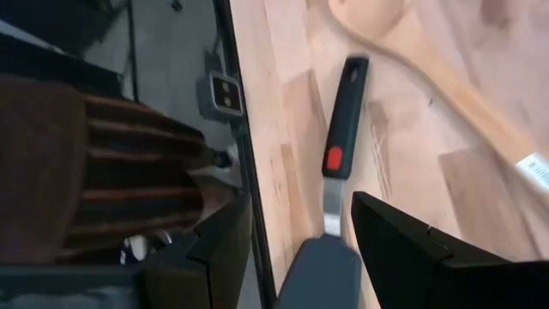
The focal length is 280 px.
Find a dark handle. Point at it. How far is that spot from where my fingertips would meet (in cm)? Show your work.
Where the fingertips would meet: at (306, 202), depth ≈ 10.9 cm
Dark handle: at (338, 150), depth ≈ 24.1 cm
Forward = object depth - fingertip depth = 24.1 - 10.9 = 13.2 cm
Right of the fingertips ≈ 4.1 cm
Down from the fingertips ≈ -2.3 cm
Straight-line distance = √(forward² + right² + down²) = √(13.2² + 4.1² + (-2.3)²) = 14.0 cm
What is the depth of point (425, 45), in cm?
23.6
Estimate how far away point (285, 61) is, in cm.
31.6
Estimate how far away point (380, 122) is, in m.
0.253
